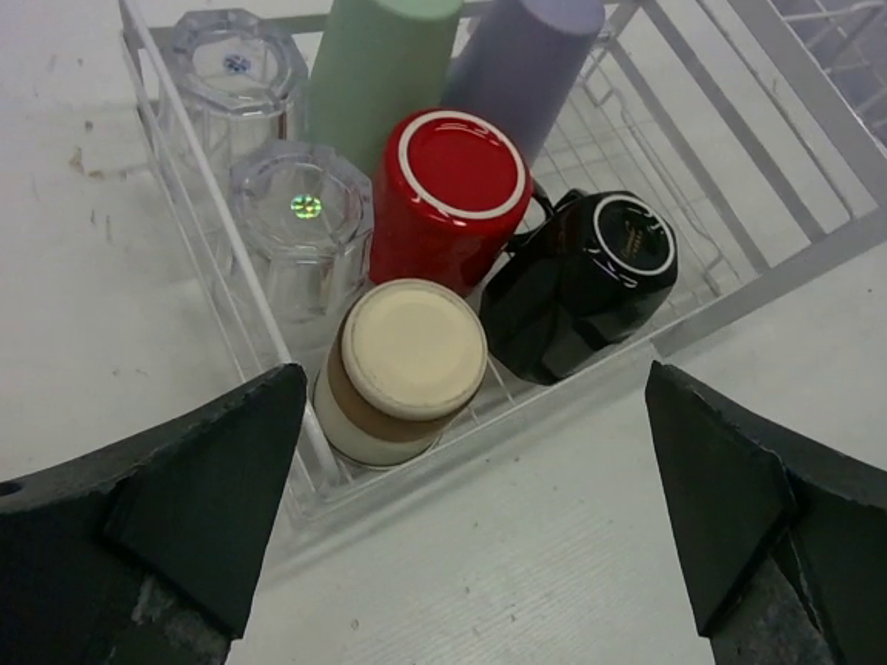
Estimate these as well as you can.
The pale green tumbler at (385, 50) vs. the red mug: which is farther from the gripper fingertips? Answer: the pale green tumbler
Starting from the red mug, which way in the image do you go to reach the lavender tumbler at (515, 73): up or down? Answer: up
Is the lavender tumbler at (515, 73) over to the left of my hand? True or false? Answer: false
Would a 5 inches advance of the gripper push its fingertips past the spot where they're even with the lavender tumbler at (515, 73)? True or false? Answer: false
